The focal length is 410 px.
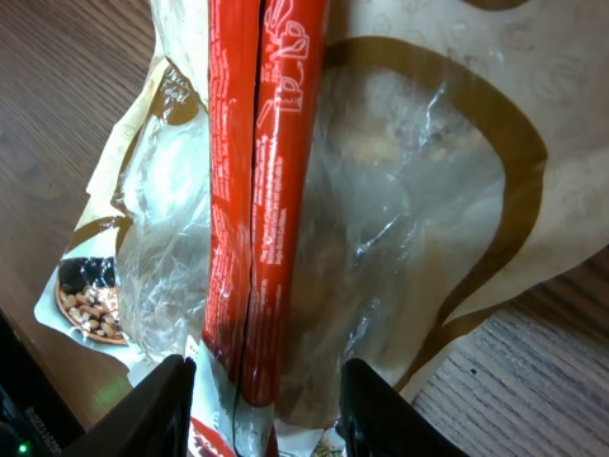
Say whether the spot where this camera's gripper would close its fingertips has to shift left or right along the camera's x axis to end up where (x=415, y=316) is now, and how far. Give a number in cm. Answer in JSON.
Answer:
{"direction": "right", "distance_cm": 3.3}

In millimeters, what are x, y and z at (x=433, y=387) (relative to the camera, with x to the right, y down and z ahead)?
(35, 44, 117)

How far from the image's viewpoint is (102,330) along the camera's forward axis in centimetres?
16.1

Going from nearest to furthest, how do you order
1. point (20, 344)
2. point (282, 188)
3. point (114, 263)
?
1. point (282, 188)
2. point (114, 263)
3. point (20, 344)

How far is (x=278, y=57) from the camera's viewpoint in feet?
0.230

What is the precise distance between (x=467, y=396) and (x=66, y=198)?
0.204m

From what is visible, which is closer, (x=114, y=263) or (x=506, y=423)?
(x=506, y=423)

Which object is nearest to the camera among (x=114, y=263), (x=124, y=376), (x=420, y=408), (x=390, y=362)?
(x=390, y=362)

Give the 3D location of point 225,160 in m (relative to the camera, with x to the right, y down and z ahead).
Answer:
(-0.016, -0.014, 0.081)

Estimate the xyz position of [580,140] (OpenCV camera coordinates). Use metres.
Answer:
(0.044, -0.014, 0.069)

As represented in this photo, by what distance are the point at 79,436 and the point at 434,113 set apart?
35.3cm

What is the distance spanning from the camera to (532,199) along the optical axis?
0.254 ft

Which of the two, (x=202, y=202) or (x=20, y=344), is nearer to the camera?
(x=202, y=202)

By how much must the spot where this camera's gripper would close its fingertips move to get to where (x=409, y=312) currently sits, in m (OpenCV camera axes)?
(0.032, -0.015, 0.001)

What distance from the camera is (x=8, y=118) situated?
22.1cm

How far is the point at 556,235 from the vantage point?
81 mm

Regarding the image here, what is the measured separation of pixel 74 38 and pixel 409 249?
0.535 ft

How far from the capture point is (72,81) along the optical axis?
0.568 feet

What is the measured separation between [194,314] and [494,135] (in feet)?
0.284

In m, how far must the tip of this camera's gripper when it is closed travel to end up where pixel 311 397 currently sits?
0.015

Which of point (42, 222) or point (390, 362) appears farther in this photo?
point (42, 222)

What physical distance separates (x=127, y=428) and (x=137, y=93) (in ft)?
0.416

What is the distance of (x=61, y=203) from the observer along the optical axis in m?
0.213

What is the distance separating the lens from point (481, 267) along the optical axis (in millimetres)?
89

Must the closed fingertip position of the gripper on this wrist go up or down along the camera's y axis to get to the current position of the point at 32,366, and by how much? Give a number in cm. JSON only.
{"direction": "down", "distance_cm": 8.0}

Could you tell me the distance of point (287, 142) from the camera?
75 millimetres
